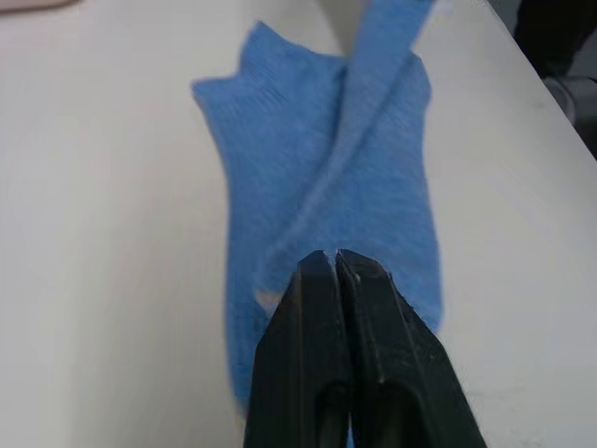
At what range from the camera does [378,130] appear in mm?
176

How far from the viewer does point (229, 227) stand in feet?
0.560

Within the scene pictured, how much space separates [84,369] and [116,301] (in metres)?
0.028

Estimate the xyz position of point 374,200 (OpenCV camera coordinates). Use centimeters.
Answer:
(3.1, -1.0, 15.6)

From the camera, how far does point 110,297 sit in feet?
0.533

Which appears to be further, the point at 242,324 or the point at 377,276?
the point at 242,324

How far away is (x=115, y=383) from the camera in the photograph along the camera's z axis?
145mm

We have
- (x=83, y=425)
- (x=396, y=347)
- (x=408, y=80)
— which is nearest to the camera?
(x=396, y=347)

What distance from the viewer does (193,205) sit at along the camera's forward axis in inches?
7.24

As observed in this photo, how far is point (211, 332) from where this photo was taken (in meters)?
0.153

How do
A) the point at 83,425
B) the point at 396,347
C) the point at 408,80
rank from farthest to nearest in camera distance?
1. the point at 408,80
2. the point at 83,425
3. the point at 396,347

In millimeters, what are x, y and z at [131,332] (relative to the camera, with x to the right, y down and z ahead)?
(-68, 44, 155)

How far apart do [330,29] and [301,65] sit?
5.2 centimetres

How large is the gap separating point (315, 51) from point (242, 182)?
110 millimetres

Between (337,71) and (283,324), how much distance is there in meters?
0.180

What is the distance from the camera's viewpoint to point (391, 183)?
160 millimetres

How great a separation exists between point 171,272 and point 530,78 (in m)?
0.225

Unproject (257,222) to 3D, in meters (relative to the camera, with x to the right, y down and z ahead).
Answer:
(-0.018, -0.001, 0.167)

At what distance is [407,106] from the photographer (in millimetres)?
186

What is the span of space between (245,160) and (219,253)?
0.154 ft

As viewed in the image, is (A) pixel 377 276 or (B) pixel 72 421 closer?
(A) pixel 377 276

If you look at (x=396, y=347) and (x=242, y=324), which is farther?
(x=242, y=324)

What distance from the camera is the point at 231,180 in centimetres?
18.1
